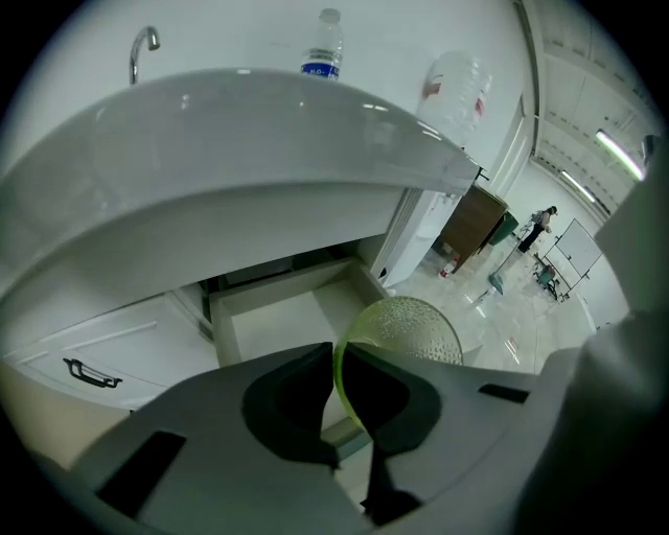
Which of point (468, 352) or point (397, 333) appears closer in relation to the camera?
point (397, 333)

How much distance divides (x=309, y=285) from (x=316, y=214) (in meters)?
0.154

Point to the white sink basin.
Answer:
(209,157)

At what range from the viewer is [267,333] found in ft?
0.724

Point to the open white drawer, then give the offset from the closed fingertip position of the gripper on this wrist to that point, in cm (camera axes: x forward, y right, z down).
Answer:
(280, 313), offset (13.7, -9.7, 2.6)

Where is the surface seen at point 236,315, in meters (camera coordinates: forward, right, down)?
(0.225, -0.158, 0.079)

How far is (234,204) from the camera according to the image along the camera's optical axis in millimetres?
103

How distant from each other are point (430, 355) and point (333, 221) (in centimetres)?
16.7

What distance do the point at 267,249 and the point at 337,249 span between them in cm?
24.7

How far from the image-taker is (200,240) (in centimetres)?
10.3

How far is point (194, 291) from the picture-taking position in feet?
0.544

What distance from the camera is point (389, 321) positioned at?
5.14 inches

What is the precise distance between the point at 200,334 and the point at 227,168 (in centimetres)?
22.5

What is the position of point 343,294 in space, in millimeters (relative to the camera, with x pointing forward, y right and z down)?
(301, 17, 55)

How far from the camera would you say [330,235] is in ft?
0.614

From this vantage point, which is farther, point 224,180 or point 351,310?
point 351,310

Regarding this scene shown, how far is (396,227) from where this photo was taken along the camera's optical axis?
242 millimetres

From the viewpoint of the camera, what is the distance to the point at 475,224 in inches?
40.49

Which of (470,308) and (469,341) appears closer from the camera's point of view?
(469,341)
